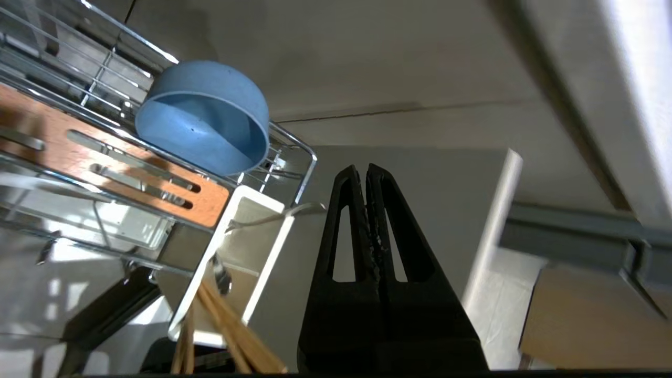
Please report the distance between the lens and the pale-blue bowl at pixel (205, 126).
About 0.359m
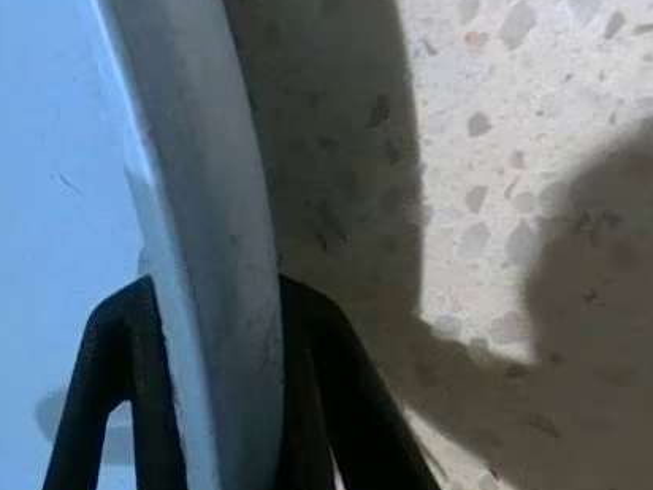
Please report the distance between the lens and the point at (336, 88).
About 0.133m
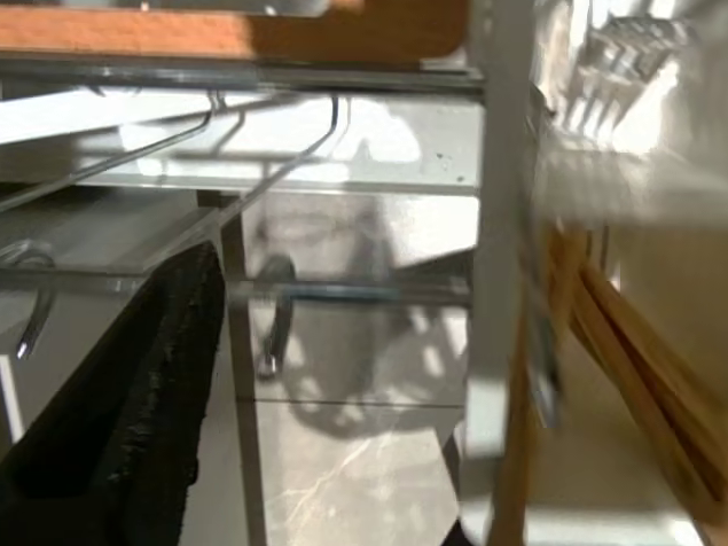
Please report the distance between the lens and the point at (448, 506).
About 0.874m
